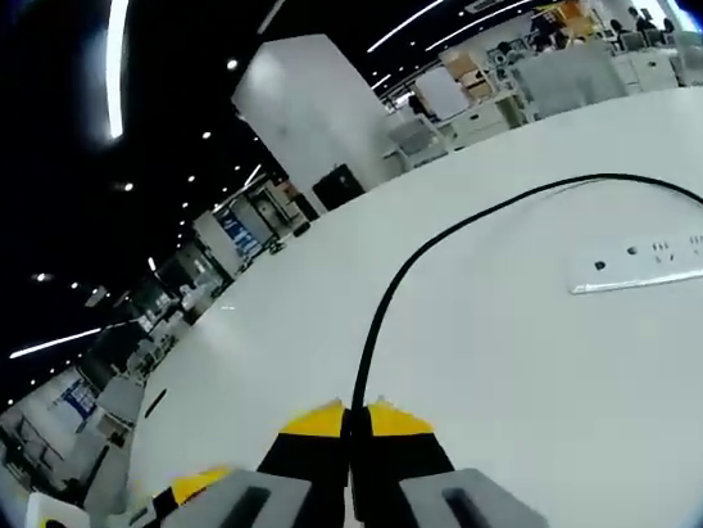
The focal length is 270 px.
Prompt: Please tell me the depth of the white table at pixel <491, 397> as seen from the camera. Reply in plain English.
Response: From the viewpoint of this photo, the white table at pixel <491, 397> is 13.8cm away.

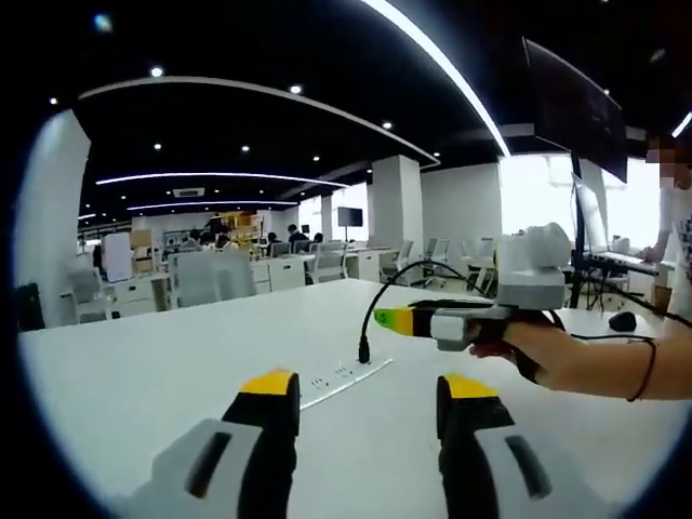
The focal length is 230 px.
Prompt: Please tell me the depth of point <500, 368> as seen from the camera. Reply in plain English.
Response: From the viewpoint of this photo, point <500, 368> is 27.0cm away.

